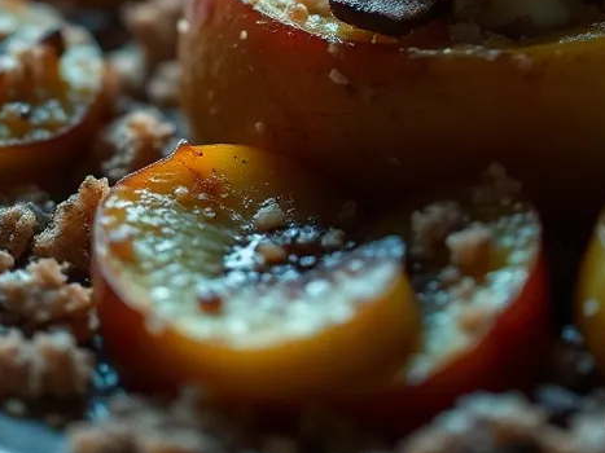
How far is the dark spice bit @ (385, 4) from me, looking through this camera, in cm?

It's about 30.1 centimeters away.

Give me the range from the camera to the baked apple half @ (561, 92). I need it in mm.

Around 299 millimeters.

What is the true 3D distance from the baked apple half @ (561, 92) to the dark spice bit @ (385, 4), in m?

roughly 0.022 meters

